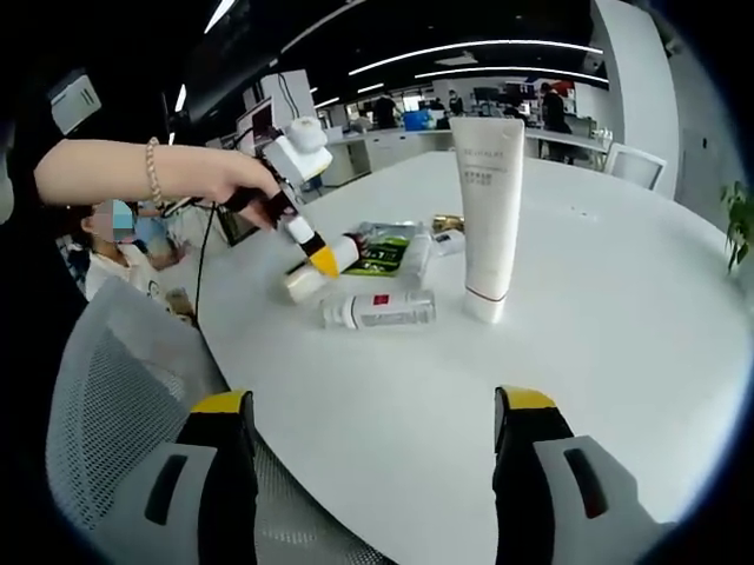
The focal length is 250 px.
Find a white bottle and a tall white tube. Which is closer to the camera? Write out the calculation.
White bottle: at (396, 308), depth ≈ 24.1 cm
Tall white tube: at (488, 141), depth ≈ 14.3 cm
Comparison: 14.3 < 24.1
Answer: tall white tube
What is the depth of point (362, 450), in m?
0.16
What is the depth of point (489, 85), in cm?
369.4
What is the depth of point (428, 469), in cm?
13.8
